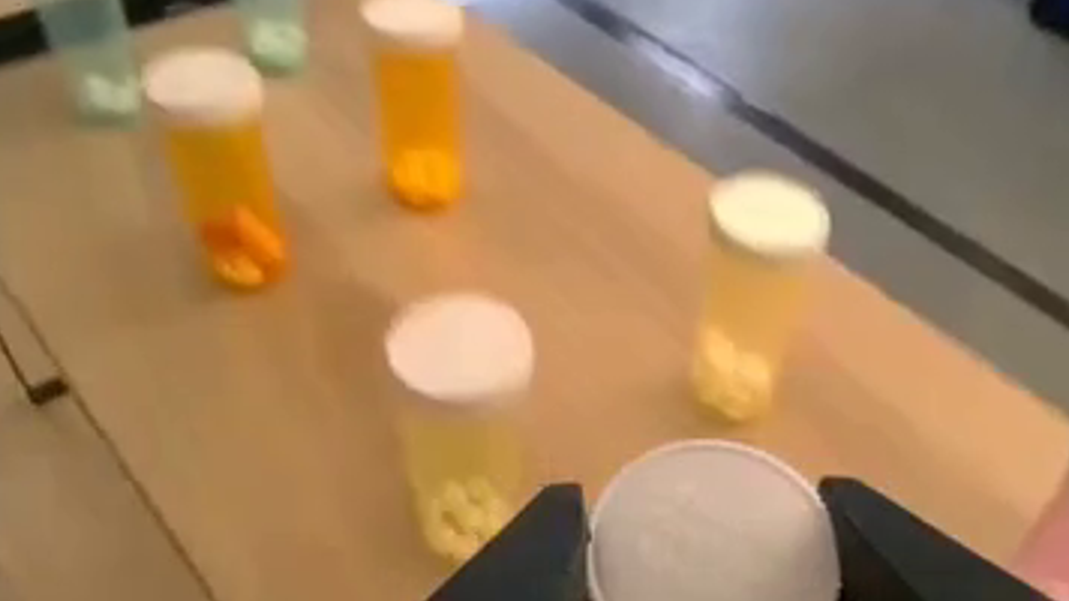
1. Which way in the image would the white cap located at (713,551) need to slide to cover the yellow medicine bottle located at (199,82), left or right?
Left.
2. If you cut the picture in two and binned the half with the white cap located at (713,551), which half, left or right, did you bin?
Right.
